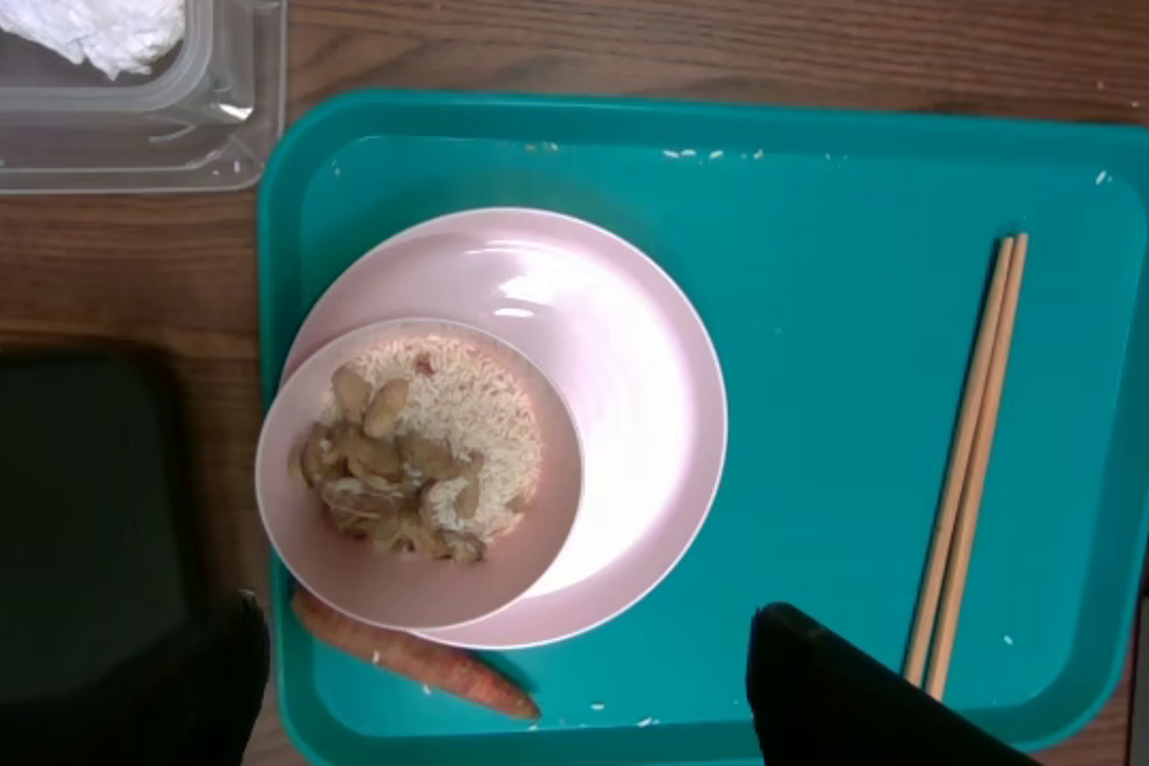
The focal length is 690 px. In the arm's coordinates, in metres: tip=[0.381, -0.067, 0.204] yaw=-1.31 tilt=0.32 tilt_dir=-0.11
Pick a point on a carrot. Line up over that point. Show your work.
Carrot: pixel (430, 662)
Going straight down, the gripper lands at: (456, 395)
Error right in the picture: about -0.012 m
Error up in the picture: about -0.117 m
Picture right, in the arm's axes = (cos(yaw), sin(yaw)) = (cos(-1.31), sin(-1.31)) = (0.258, -0.966)
Picture up, in the arm's axes = (-sin(yaw), cos(yaw)) = (0.966, 0.258)
Move = error right * picture right + error up * picture up = -0.012 * (0.258, -0.966) + (-0.117) * (0.966, 0.258) = (-0.116, -0.019) m
Goal = tip + move = (0.381, -0.067) + (-0.116, -0.019) = (0.265, -0.086) m
Distance to move = sqrt((-0.116)^2 + (-0.019)^2) = 0.118 m
Lined up already (within 0.02 m)? 0.118 >= 0.02, so no
